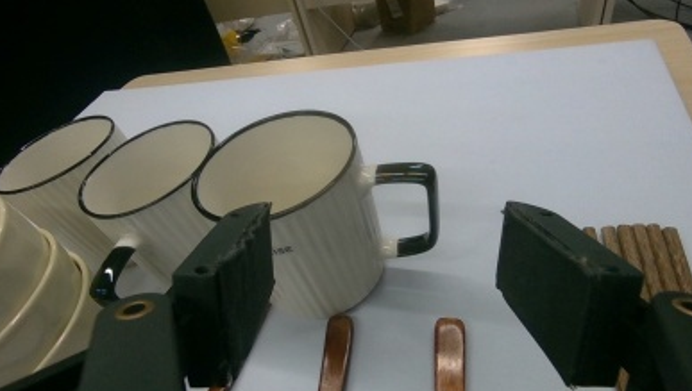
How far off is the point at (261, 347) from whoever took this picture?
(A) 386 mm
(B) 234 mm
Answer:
B
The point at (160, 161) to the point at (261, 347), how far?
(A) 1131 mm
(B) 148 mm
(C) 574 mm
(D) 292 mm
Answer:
B
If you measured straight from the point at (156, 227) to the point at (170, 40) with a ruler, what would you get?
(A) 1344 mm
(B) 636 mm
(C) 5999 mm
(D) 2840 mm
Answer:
A
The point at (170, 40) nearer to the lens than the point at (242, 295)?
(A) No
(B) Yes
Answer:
A
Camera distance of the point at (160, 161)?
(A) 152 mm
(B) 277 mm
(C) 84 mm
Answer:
B
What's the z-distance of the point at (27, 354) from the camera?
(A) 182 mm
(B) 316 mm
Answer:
A
